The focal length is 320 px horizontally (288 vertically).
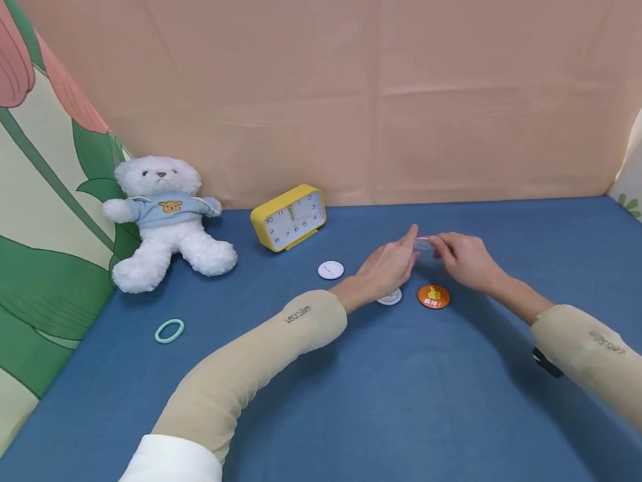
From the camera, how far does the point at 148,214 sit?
613 millimetres

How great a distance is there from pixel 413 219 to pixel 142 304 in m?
0.57

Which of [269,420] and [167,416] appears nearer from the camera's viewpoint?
[167,416]

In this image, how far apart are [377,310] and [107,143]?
2.064 feet

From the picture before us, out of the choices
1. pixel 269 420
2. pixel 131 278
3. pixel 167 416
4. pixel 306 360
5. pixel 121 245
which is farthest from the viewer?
pixel 121 245

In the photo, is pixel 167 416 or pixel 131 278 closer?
pixel 167 416

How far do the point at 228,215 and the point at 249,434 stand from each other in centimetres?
50.8

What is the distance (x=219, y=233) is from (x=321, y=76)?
1.342 feet

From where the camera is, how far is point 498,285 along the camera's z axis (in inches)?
16.44

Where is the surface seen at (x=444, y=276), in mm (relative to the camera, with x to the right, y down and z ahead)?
(213, 69, 546)

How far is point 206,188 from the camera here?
28.23 inches

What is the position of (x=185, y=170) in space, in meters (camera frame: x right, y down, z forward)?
(-0.277, -0.160, 0.652)

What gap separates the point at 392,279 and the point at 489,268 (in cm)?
13.3

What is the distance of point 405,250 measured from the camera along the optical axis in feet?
1.58

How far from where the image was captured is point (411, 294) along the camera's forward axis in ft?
1.75

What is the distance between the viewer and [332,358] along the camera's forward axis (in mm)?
458

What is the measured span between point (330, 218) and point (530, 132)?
1.387ft

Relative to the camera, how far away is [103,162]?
0.61 meters

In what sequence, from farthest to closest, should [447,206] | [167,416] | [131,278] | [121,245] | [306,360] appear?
[447,206] → [121,245] → [131,278] → [306,360] → [167,416]

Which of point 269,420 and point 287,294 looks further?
point 287,294

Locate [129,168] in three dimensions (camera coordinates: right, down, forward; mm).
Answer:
(-379, -158, 635)

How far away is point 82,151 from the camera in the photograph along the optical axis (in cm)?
55.8

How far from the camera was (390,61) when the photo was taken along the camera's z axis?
1.618 feet
